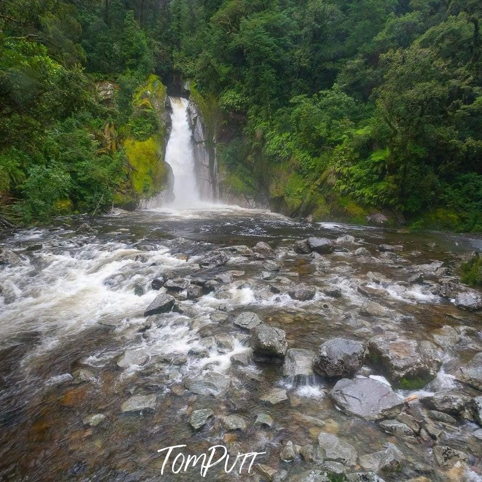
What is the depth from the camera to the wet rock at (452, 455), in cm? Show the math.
Edge pixels: (433, 458), (464, 453)
Real size parallel to the image plane ≈ 32.3 cm
Apparent size = √((464 - 433)² + (458 - 453)²) = 31 px
Focal length ≈ 310 px
Depth = focal length · real size / apparent size = 310 · 32.3 / 31 = 323.0 cm
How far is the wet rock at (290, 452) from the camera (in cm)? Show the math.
Edge pixels: (289, 440), (289, 462)
Real size parallel to the image plane ≈ 22.6 cm
Apparent size = 462 - 440 = 22 px
Depth = focal length · real size / apparent size = 310 · 22.6 / 22 = 318.5 cm
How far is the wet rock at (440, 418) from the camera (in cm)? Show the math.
Edge pixels: (427, 413), (457, 421)
Real size parallel to the image plane ≈ 35.9 cm
Apparent size = √((457 - 427)² + (421 - 413)²) = 31 px
Depth = focal length · real size / apparent size = 310 · 35.9 / 31 = 359.0 cm
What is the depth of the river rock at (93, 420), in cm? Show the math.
Edge pixels: (83, 422), (105, 417)
Real size parallel to the image plane ≈ 27.7 cm
Apparent size = √((105 - 83)² + (422 - 417)²) = 23 px
Depth = focal length · real size / apparent size = 310 · 27.7 / 23 = 373.3 cm
